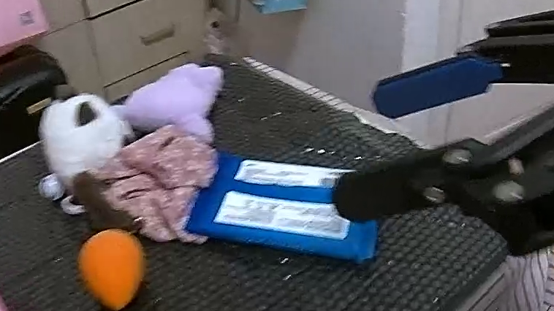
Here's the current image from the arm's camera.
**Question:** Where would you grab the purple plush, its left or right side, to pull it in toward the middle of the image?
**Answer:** Right

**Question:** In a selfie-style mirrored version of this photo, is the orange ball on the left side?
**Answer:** No

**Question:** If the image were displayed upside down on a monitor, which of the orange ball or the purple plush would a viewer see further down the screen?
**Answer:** The purple plush

